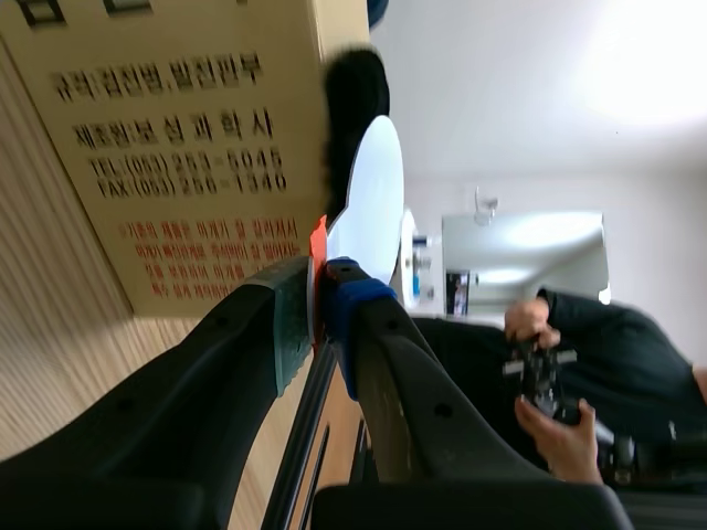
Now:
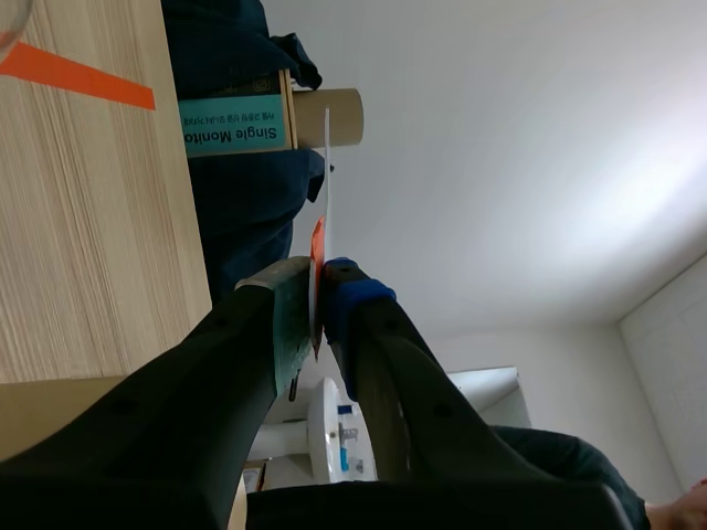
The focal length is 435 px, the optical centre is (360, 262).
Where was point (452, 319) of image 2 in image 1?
[542, 159]
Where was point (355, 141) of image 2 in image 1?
out of view
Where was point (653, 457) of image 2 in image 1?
out of view
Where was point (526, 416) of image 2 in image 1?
[604, 267]
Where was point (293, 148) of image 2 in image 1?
out of view
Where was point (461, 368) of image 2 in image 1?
[543, 213]
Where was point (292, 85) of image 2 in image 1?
out of view
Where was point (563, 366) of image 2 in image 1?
[658, 220]
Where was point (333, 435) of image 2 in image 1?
[407, 264]
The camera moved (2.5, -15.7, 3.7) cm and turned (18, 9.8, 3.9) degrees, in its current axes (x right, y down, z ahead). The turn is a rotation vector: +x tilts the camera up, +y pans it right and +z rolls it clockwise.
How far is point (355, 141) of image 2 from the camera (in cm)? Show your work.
Match in image 1: out of view, so can't triangulate
Estimated depth ≈ 61.5 cm
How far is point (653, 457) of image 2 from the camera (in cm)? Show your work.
Match in image 1: out of view, so can't triangulate
Estimated depth ≈ 225.6 cm
